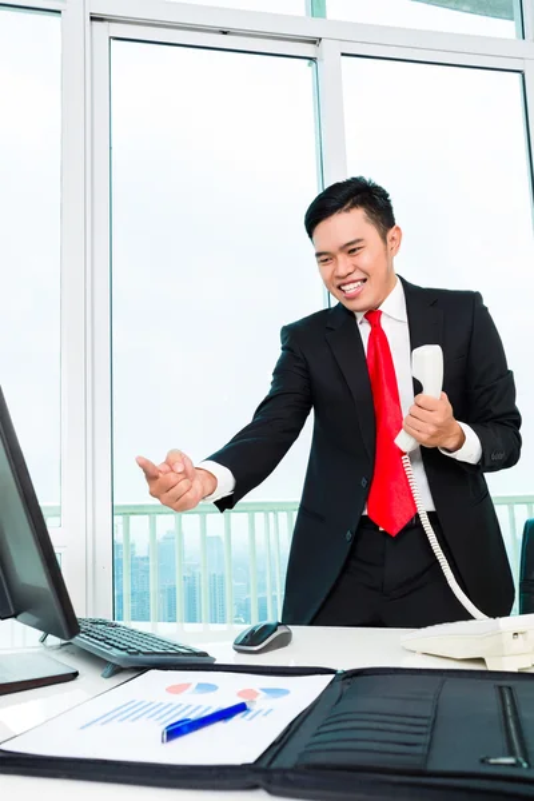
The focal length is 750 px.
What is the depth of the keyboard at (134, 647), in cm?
103.9
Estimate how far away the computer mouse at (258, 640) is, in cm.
114.1
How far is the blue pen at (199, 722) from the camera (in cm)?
68.9
